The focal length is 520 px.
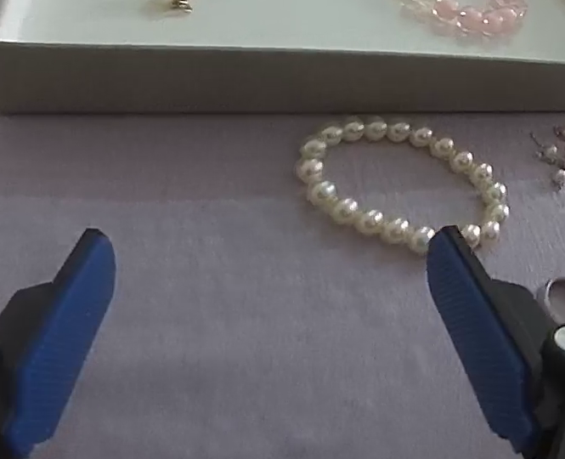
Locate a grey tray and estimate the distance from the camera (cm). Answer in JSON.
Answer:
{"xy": [327, 87], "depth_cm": 17.8}

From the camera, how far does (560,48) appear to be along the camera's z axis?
251 mm

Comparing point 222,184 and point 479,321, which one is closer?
point 479,321

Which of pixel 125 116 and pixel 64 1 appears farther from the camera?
pixel 64 1

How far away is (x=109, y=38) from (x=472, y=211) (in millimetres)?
158

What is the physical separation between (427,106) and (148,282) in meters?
0.126

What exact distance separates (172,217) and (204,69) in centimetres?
4.9

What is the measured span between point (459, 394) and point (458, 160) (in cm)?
8.9

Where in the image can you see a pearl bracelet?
(399, 181)

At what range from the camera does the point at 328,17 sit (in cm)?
22.3

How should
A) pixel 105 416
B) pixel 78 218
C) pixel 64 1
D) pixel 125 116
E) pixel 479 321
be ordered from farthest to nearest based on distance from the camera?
pixel 64 1 > pixel 125 116 > pixel 78 218 > pixel 105 416 > pixel 479 321

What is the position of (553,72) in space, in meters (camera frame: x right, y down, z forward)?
(0.115, -0.060, 0.191)

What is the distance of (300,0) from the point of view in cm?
22.6

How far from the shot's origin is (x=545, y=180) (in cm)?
20.2

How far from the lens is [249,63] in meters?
0.161

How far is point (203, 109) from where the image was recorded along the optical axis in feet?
0.587

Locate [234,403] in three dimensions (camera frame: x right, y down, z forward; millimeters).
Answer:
(-13, 49, 141)

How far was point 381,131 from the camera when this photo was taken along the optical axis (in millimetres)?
191

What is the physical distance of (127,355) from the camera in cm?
14.0
